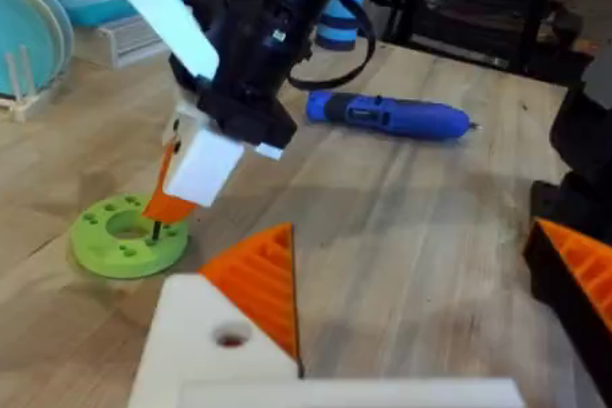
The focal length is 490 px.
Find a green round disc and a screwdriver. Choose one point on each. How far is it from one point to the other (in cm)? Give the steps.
Green round disc: pixel (118, 252), depth: about 36.9 cm
Screwdriver: pixel (411, 118), depth: about 59.9 cm
Gap in the image plane: about 31.0 cm
Depth gap = 59.9 - 36.9 = 23.0 cm
Distance = sqrt(gap in the image plane^2 + depth gap^2) = sqrt(31.0^2 + 23.0^2) = 38.6 cm
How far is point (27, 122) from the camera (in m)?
0.539
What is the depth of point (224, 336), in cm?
12.8
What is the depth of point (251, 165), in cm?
52.4
